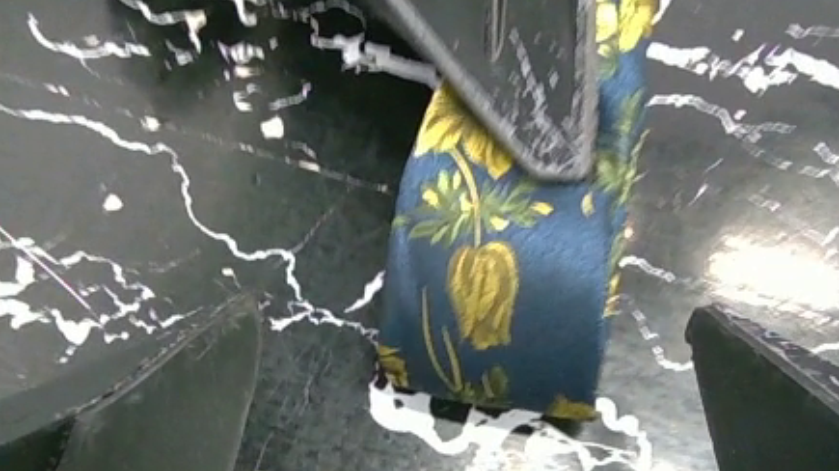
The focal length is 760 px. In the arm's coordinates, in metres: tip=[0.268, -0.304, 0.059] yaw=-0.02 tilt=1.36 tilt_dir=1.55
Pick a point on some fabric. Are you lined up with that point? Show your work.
Fabric: pixel (502, 275)
Going straight down, the gripper lands at: (479, 338)
Offset right in the picture ≈ 0.004 m
Offset up in the picture ≈ 0.010 m
Picture right, in the arm's axes = (cos(yaw), sin(yaw)) = (cos(-0.02), sin(-0.02)) = (1.000, -0.020)
Picture up, in the arm's axes = (-sin(yaw), cos(yaw)) = (0.020, 1.000)
Move = offset right · picture right + offset up · picture up = 0.004 · (1.000, -0.020) + 0.010 · (0.020, 1.000) = (0.004, 0.010) m
New position = tip + move = (0.268, -0.304) + (0.004, 0.010) = (0.272, -0.294) m
Length of the move = √(0.004² + 0.010²) = 0.011 m
Lined up (within 0.02 m)? 0.011 < 0.02, so yes
